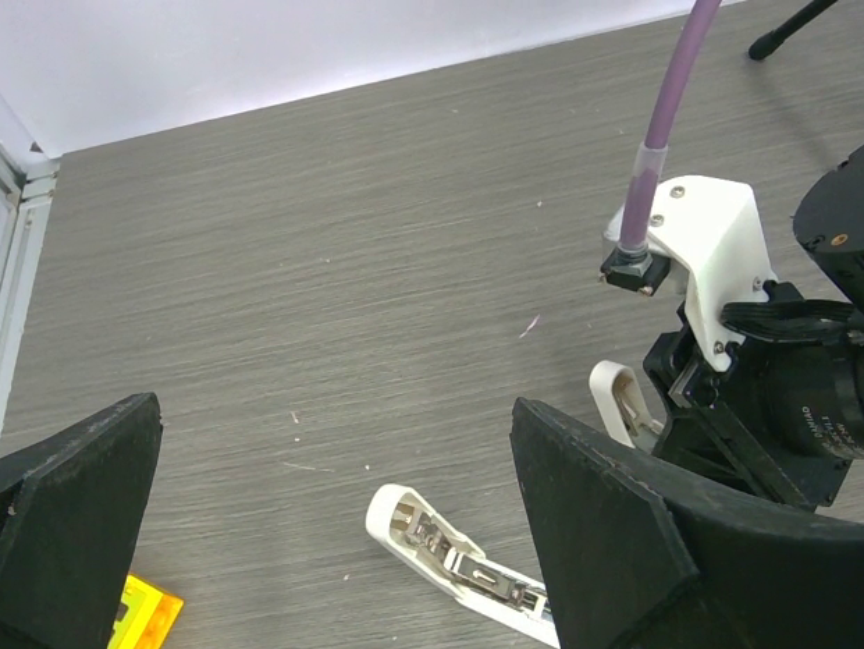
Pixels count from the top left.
<question>Relative to where the hand is now, is the yellow block left or right?</question>
<answer>left</answer>
<question>How far from the camera would you say the yellow block is? (Unit: centimetres) No need to be exact.</question>
<answer>approx. 36 cm</answer>
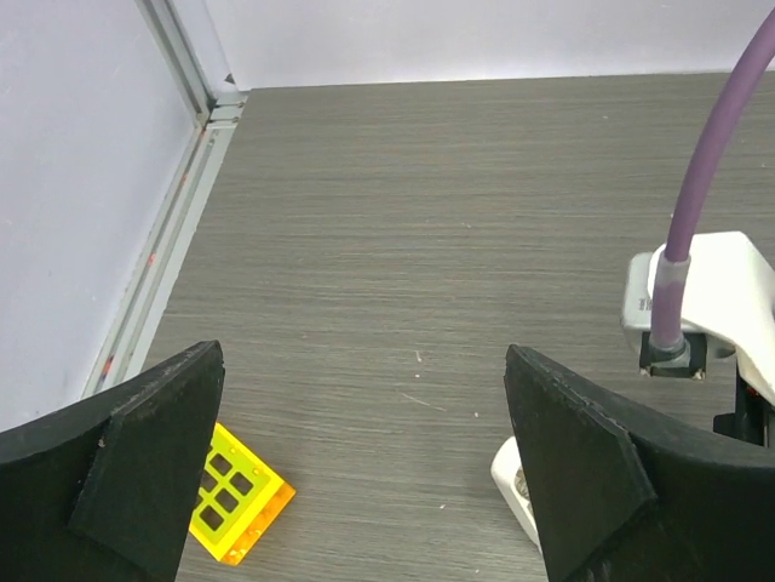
<question>Relative to where the hand is now, is the small yellow block left or right?</question>
<answer>left</answer>
<question>How far from the camera would you say the small yellow block is? (Unit: centimetres) No need to be exact.</question>
<answer>approx. 35 cm</answer>
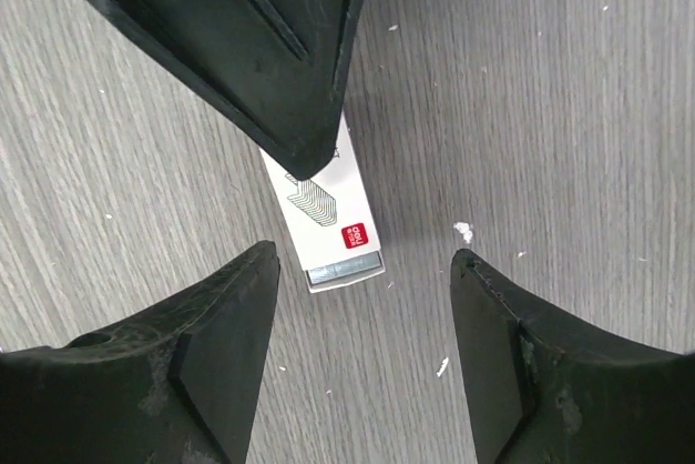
<question>Relative to where the hand is now, is the box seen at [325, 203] left or right?</question>
<answer>left</answer>
<question>How far from the camera would you say the box is? (Unit: centimetres) No need to be exact.</question>
<answer>approx. 17 cm</answer>
